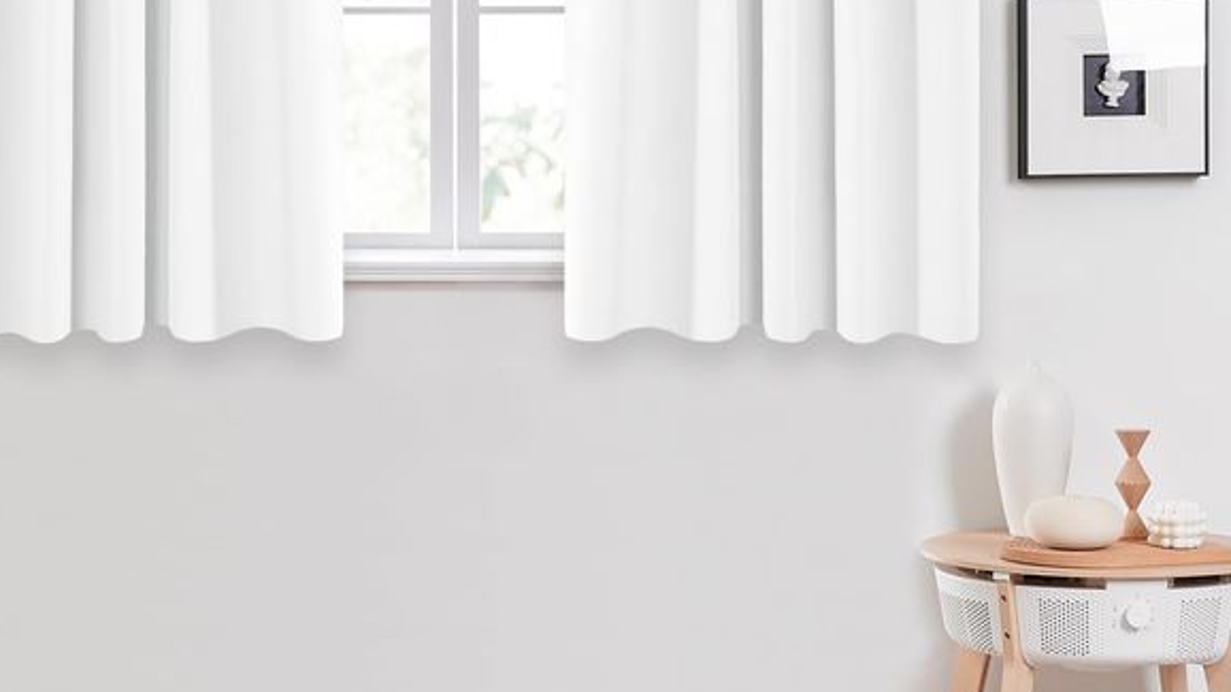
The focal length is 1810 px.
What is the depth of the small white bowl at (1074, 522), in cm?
267.4
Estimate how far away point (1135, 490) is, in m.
2.834
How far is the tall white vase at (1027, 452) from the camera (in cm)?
282.4
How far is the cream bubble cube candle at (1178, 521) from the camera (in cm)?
274.6
